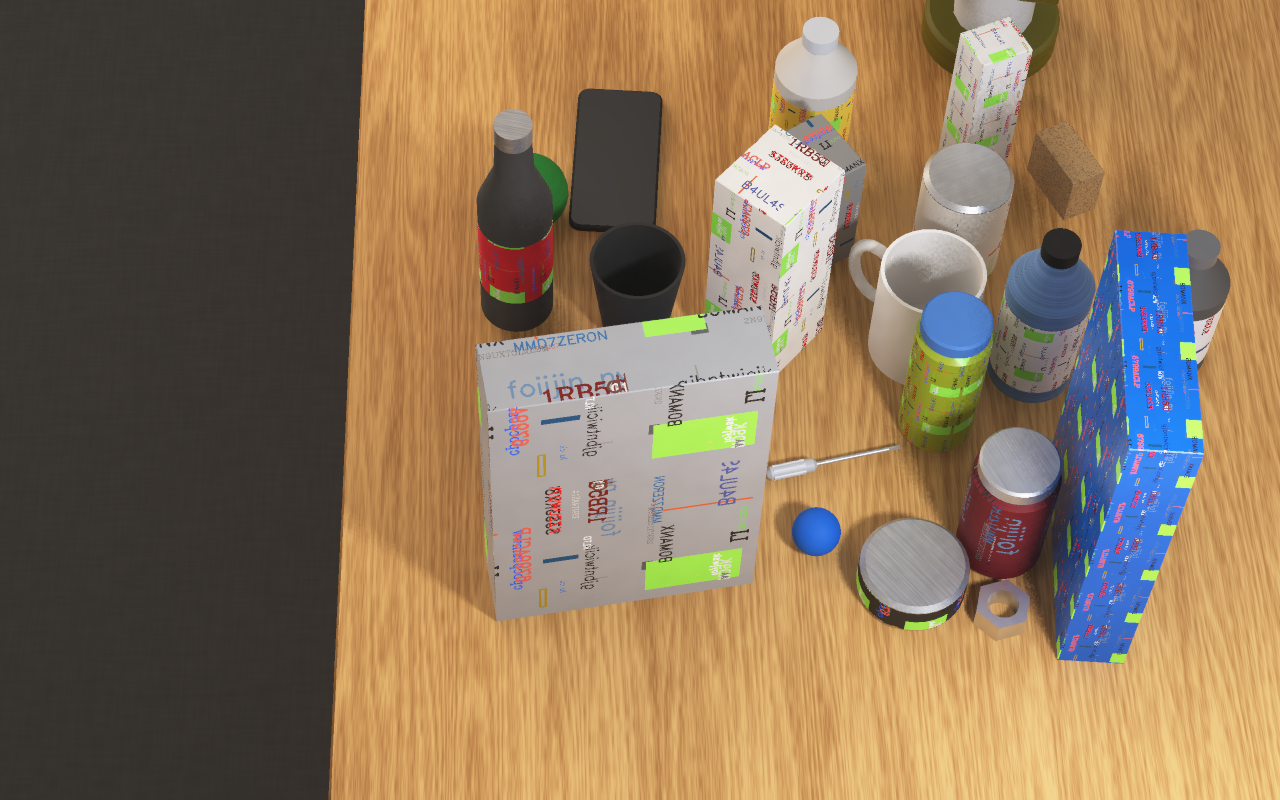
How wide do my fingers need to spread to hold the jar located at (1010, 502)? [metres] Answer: 0.07
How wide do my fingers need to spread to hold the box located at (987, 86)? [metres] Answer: 0.06
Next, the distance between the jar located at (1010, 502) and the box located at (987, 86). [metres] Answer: 0.37
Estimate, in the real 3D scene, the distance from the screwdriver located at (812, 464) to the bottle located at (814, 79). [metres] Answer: 0.33
